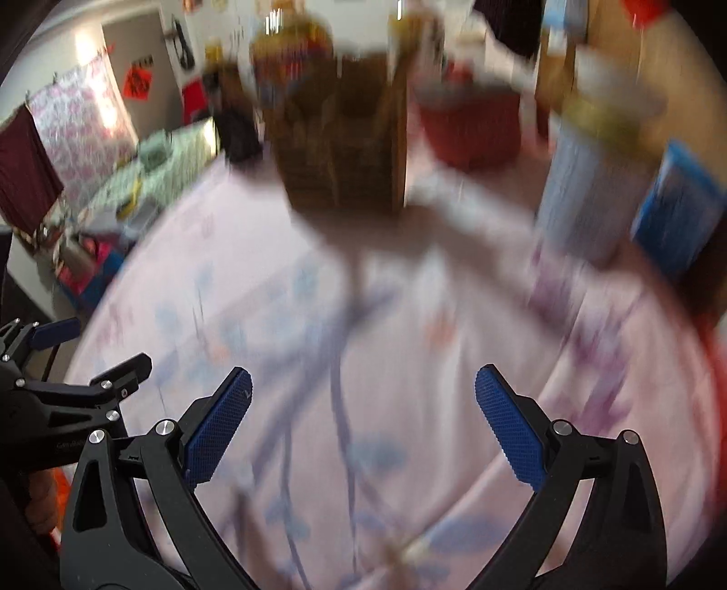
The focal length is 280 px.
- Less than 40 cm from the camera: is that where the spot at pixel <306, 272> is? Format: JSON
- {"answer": true}
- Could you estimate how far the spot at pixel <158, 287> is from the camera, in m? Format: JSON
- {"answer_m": 0.292}
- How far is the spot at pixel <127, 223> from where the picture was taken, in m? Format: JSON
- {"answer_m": 1.003}
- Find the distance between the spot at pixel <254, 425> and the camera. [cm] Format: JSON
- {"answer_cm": 19.3}
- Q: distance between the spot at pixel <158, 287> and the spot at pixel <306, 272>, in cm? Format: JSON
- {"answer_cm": 20.7}
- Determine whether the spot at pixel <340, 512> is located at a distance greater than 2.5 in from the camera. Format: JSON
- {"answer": true}
